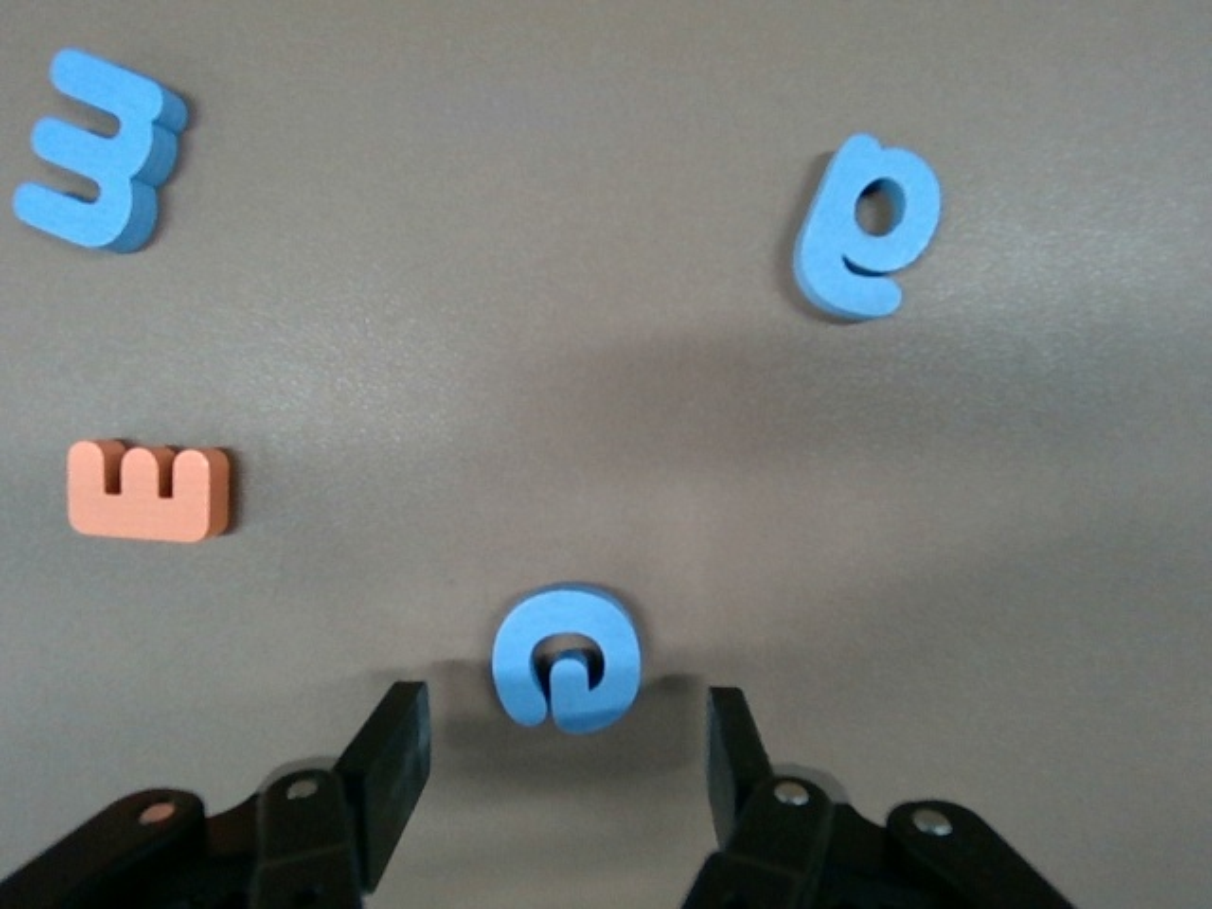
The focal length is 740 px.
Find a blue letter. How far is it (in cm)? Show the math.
Position in the image: (843, 260)
Edges: (833, 313), (901, 150)
Size in pixels = sqrt((901 - 833)^2 + (313 - 150)^2) = 177 px
Physical size: about 3.4 cm
Distance from the camera = focal length * physical size / size in pixels = 740 * 3.4 / 177 = 14.2 cm
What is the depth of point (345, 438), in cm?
16.0
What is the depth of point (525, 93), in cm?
15.2
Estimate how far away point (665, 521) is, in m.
0.160
